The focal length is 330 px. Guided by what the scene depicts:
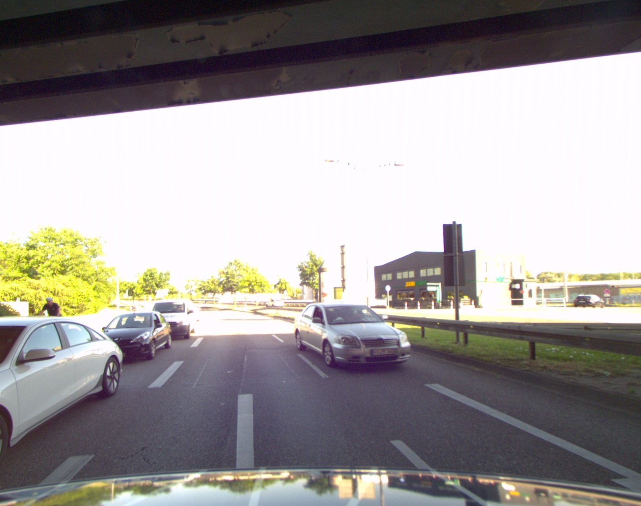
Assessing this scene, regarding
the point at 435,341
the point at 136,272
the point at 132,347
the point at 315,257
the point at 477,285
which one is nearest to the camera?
the point at 132,347

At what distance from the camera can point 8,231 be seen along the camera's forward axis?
46462mm

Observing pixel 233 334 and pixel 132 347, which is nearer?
pixel 132 347

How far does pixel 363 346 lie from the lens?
7432 millimetres

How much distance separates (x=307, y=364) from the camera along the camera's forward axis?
27.5ft

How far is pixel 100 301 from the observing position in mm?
43673

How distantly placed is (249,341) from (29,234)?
174 feet

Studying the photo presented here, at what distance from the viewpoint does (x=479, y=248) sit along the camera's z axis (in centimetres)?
4580

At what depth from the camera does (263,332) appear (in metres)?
16.9

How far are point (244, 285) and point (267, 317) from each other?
63.4ft

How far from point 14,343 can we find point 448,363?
8.25 m

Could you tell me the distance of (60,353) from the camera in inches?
148

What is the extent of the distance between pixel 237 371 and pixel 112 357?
3.00m

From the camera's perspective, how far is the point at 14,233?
154 feet

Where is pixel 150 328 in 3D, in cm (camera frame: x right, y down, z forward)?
(-550, 240, 975)

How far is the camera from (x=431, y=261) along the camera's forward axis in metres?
50.9

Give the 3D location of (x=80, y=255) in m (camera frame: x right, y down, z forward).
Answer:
(-37.57, 0.03, 46.86)

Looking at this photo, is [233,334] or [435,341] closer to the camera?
[435,341]

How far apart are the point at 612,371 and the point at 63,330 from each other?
9653 mm

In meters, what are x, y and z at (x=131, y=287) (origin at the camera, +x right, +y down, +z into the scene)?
(-43.05, 7.46, 68.83)

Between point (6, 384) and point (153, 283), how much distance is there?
53430 mm

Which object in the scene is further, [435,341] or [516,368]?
[435,341]

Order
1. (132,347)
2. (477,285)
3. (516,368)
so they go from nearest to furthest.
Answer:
(516,368) → (132,347) → (477,285)
